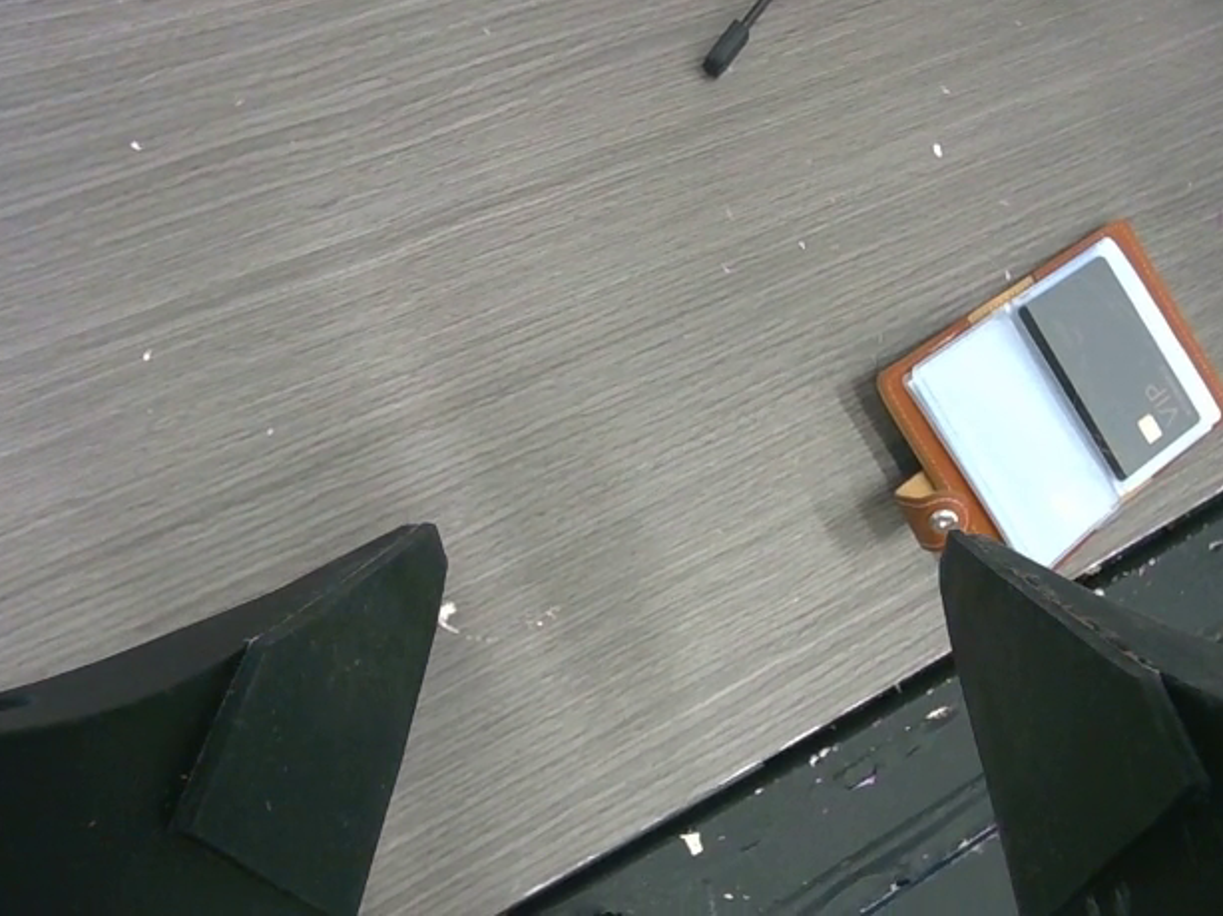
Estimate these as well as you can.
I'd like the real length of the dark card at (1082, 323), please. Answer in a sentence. Lengthwise, the dark card at (1082, 323) comes in at around 84 mm.
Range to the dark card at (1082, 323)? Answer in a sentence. Seen from the camera, the dark card at (1082, 323) lies at a depth of 363 mm.
